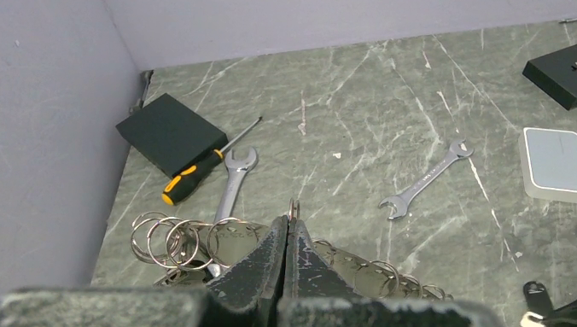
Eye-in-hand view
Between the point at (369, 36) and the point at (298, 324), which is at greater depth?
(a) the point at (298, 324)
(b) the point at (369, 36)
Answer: b
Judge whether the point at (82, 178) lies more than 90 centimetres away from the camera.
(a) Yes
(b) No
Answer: b
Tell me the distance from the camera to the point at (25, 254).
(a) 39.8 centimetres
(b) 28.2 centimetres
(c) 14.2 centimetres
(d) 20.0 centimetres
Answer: a
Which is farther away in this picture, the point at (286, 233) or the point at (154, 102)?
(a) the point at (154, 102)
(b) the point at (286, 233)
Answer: a
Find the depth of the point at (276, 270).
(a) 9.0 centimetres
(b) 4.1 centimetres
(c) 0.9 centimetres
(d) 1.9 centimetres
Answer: a
